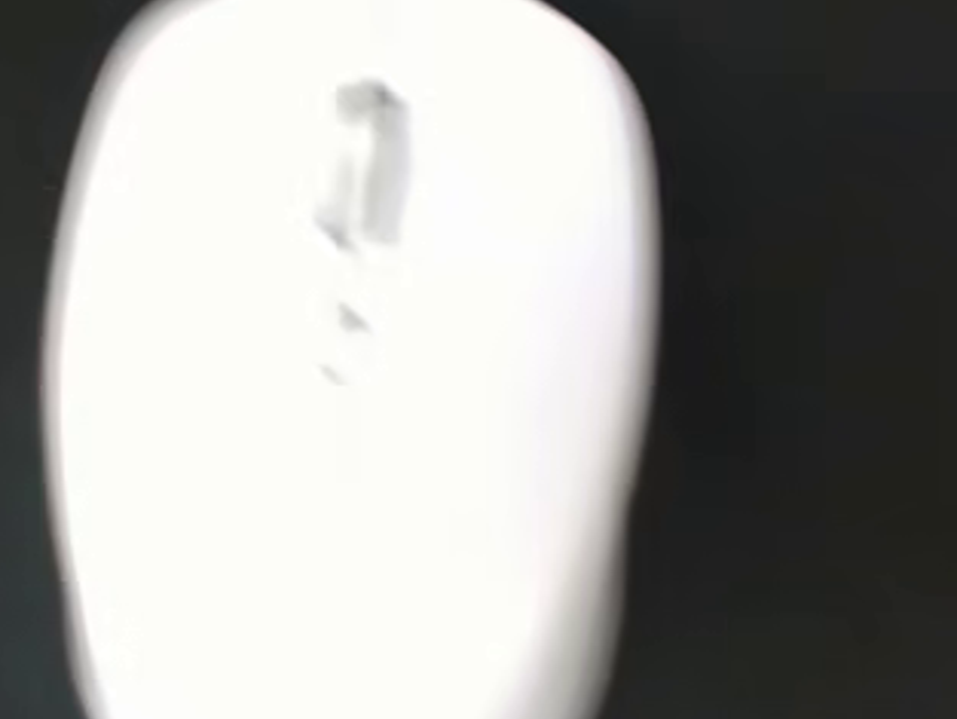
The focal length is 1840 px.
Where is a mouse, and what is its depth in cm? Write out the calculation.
Position in the image: (350, 341)
Opposite edges: (43, 383), (637, 457)
Apparent size = sqrt((637 - 43)**2 + (457 - 383)**2) = 599 px
True size ~ 6.9 cm
Depth = focal length * true size / apparent size = 1840 * 6.9 / 599 = 21.2 cm
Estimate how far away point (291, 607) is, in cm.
20.9
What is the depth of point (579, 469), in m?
0.206
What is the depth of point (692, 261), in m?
0.210
